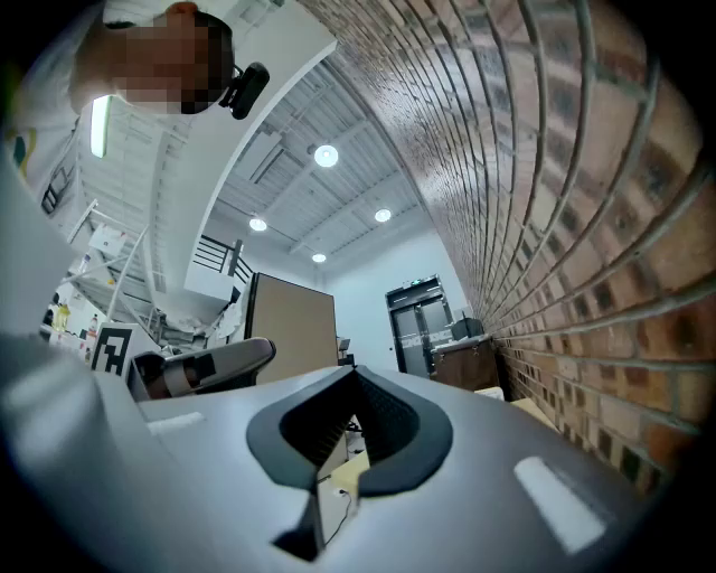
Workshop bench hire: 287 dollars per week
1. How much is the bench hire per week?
287 dollars
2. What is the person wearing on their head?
A black head-mounted device
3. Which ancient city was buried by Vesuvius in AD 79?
Pompeii
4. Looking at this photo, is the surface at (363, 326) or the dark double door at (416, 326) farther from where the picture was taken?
the surface at (363, 326)
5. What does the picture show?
A fisheye view from a gripper-mounted camera of a high-ceilinged indoor space with a brick wall, a dark door, ceiling lights and a person at the upper left.
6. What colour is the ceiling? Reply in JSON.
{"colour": "white"}
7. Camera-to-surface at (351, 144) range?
3.79 m
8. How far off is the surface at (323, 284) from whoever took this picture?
7.59 m
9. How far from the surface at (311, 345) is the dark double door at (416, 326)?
4.29 m
